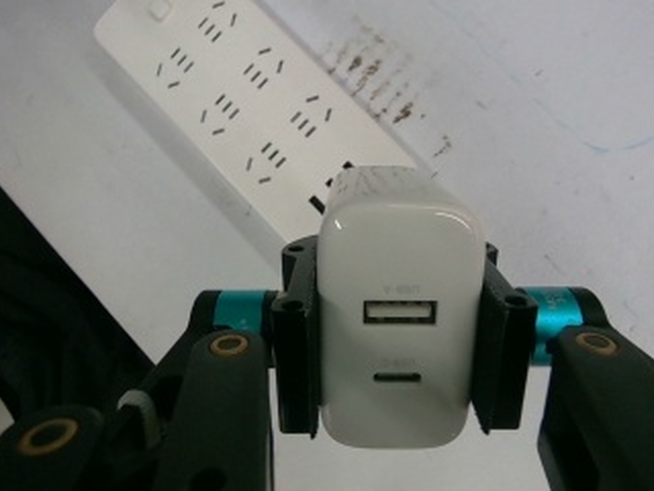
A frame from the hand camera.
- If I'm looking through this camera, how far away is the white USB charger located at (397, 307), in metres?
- 0.087 m
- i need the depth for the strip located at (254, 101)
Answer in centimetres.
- 26.7 cm
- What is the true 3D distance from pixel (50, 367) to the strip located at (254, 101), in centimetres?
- 36.5 cm
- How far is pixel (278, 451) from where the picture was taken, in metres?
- 0.294 m
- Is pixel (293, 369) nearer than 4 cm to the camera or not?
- No
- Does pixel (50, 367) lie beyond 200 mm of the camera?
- Yes
